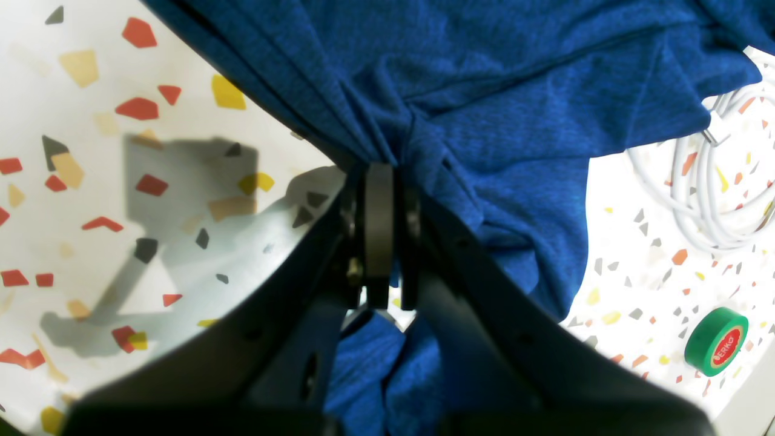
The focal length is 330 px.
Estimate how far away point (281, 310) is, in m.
0.063
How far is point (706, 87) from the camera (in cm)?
16.0
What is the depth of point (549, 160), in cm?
14.9
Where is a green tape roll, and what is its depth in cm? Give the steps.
Position in the image: (717, 341)
Endpoints: (696, 369), (736, 312)
Apparent size = sqrt((736 - 696)^2 + (369 - 312)^2) = 70 px
Actual size ≈ 5.2 cm
Distance from the camera = focal length * actual size / apparent size = 330 * 5.2 / 70 = 24.5 cm
